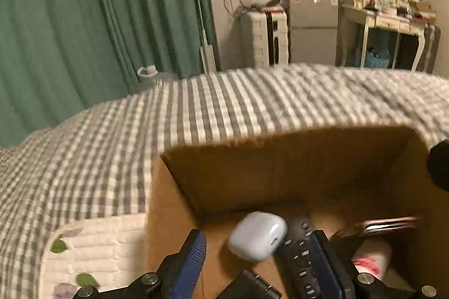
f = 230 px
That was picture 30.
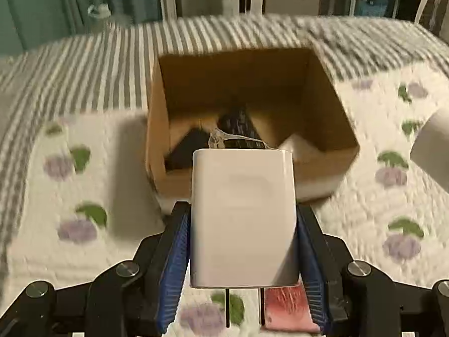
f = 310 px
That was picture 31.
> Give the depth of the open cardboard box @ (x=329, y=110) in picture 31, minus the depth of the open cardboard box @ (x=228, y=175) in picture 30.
19.5 cm
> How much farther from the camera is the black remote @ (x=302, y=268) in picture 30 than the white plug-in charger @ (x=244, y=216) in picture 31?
8.7 cm
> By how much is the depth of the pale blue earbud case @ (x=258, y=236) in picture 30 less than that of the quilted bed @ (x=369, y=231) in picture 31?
15.9 cm
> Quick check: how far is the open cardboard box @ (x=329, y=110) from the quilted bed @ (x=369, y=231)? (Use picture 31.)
about 16.1 cm
